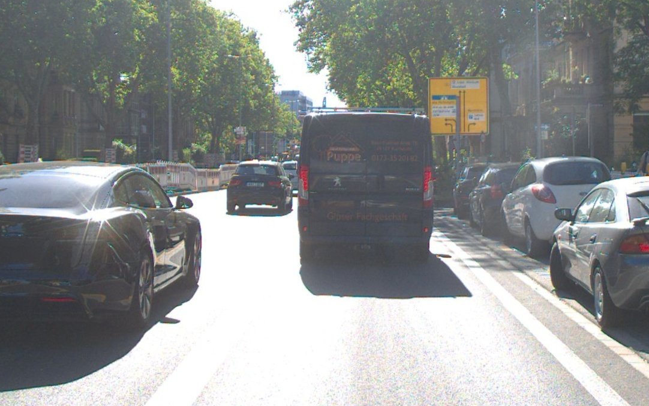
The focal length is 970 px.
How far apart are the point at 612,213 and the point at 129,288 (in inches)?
178

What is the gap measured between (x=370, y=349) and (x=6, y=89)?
70313 mm

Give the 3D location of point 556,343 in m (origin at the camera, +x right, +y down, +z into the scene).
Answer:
(2.00, 1.15, 8.29)

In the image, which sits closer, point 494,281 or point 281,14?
point 494,281

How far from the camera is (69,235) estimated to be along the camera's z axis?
7.62 m

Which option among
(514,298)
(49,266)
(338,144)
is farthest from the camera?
(338,144)

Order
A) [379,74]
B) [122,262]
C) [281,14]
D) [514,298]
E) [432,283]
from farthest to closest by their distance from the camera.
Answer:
[281,14] → [379,74] → [432,283] → [514,298] → [122,262]

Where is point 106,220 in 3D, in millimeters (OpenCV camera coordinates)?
(-1811, 135, 8232)

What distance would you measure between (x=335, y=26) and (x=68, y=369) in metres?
52.8

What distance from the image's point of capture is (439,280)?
12.6 metres

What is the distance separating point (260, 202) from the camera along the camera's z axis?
27213mm

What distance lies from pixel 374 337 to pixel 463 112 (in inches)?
1822

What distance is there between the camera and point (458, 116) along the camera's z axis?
5383 centimetres

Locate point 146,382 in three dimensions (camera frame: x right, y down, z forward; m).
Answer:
(-1.20, 1.16, 6.71)

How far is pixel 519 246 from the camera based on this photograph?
16841mm

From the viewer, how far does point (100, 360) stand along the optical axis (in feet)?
24.9

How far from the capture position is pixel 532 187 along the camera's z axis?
50.8 ft

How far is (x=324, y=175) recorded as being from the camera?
13.9 meters

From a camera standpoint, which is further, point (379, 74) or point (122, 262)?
point (379, 74)

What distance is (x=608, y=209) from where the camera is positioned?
937 cm

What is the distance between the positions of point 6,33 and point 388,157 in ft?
166

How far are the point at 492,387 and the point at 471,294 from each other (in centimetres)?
451

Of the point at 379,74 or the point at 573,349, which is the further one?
the point at 379,74
